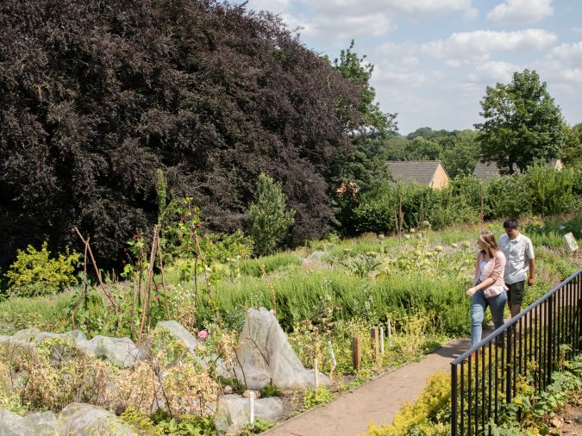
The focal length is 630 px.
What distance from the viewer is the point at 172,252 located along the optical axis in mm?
15840

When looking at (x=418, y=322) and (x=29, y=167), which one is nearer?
(x=418, y=322)

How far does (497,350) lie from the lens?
459 cm

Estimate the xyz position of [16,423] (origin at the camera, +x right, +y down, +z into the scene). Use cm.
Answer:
(-241, 181, 547)

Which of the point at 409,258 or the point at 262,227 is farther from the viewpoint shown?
the point at 262,227

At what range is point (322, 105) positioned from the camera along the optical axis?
23909 mm

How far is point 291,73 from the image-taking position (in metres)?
23.8

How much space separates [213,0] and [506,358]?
20.7 meters

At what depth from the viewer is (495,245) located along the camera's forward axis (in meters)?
7.16

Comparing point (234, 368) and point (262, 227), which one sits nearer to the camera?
point (234, 368)

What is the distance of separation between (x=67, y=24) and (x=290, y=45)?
31.4ft

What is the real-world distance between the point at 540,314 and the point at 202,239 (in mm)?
7404

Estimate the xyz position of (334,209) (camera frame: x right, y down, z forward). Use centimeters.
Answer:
(186, -34, 2653)

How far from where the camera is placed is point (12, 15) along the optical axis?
16.7m

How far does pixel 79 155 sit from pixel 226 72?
19.8ft

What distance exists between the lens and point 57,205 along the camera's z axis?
18.0 meters

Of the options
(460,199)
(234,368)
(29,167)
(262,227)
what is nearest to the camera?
(234,368)

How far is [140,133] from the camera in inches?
737

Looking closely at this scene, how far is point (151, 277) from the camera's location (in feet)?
28.9

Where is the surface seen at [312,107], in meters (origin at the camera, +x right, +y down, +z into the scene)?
(0.81, -4.17, 23.74)

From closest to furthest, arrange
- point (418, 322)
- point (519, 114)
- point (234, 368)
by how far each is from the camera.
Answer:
point (234, 368)
point (418, 322)
point (519, 114)

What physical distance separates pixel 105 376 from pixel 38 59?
40.9 feet

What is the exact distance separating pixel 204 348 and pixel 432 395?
3.18 m
